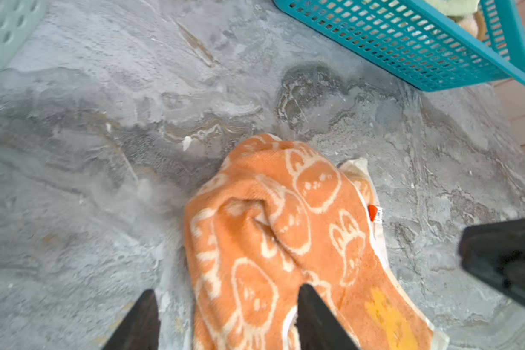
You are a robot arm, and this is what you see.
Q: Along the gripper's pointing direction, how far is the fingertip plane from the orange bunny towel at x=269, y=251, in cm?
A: Estimated 8.4 centimetres.
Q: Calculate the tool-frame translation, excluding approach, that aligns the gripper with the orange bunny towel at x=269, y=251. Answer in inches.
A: Move the gripper 1.2 inches right and 2.6 inches down.
